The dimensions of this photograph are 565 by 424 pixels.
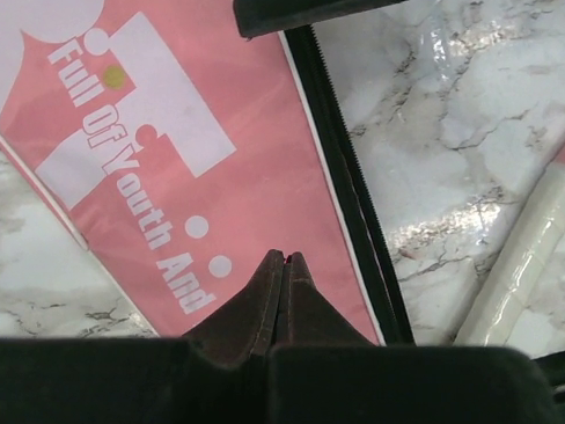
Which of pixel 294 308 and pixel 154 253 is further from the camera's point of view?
pixel 154 253

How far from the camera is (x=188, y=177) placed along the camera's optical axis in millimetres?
232

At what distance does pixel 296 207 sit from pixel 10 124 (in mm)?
162

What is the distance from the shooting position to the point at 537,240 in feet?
0.84

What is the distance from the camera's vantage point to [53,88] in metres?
0.24

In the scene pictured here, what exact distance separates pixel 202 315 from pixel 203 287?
0.02m

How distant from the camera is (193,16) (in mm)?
228

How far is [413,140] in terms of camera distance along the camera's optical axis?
26.7 centimetres

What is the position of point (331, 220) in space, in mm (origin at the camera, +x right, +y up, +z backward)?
(26, -4, -236)

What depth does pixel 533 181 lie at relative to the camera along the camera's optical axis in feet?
0.90

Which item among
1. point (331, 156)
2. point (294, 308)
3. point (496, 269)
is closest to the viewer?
point (294, 308)

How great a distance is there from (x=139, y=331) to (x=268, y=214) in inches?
4.45

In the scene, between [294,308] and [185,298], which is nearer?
[294,308]

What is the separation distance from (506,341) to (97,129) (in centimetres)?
26.7

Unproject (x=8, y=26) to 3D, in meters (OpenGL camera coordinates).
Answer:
(-0.141, 0.096, -0.237)

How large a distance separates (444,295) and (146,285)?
0.18 meters

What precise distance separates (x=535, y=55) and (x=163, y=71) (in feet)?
0.71

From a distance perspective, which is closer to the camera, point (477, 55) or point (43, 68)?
point (43, 68)

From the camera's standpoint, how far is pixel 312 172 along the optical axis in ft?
0.76

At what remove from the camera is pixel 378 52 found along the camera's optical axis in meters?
0.26

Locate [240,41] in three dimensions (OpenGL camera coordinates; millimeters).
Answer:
(-21, 84, -223)

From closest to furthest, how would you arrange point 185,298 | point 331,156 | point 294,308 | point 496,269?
point 294,308, point 331,156, point 185,298, point 496,269

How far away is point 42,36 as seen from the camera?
236 millimetres
